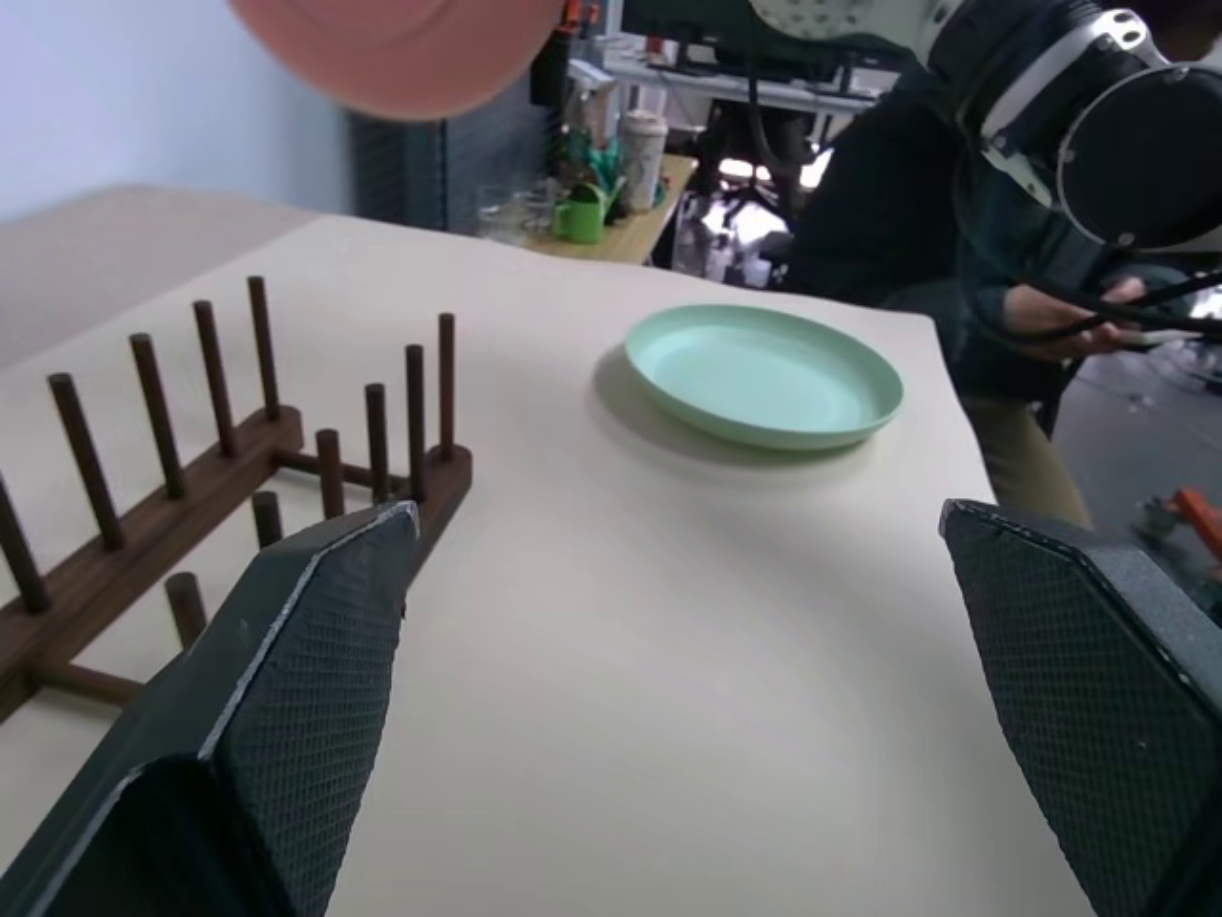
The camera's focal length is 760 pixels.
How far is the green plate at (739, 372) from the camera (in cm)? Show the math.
Physical size ≈ 18.8 cm
Edge pixels: (625, 344), (896, 412)
Size in the image = √((896 - 625)² + (412 - 344)²) = 279 px
Depth = focal length · physical size / size in the image = 760 · 18.8 / 279 = 51.2 cm
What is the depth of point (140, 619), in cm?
30.5
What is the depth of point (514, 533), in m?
0.38
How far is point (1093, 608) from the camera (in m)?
0.07
